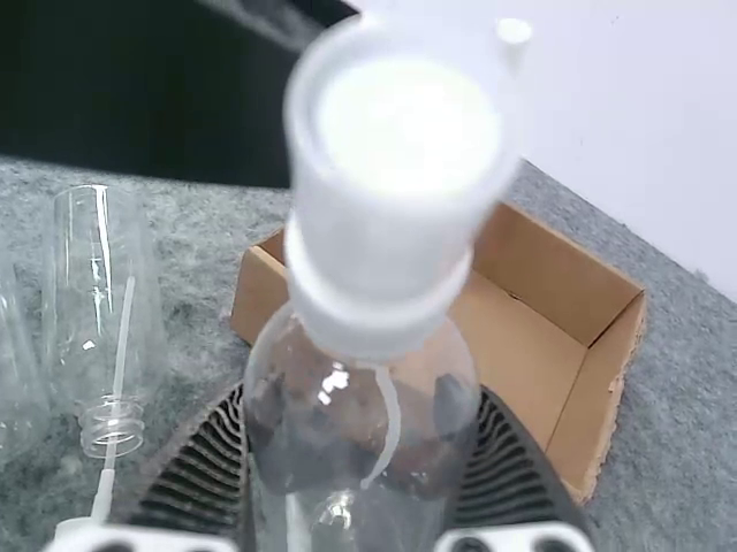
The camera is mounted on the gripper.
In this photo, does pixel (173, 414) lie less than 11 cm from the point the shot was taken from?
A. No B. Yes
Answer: A
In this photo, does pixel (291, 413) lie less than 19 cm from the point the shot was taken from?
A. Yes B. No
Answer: A
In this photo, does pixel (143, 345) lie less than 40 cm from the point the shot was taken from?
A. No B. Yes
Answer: B
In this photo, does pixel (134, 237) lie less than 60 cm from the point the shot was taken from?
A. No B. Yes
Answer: B
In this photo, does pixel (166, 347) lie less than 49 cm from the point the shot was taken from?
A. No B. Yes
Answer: B
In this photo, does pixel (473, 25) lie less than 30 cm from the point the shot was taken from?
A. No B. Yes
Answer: A
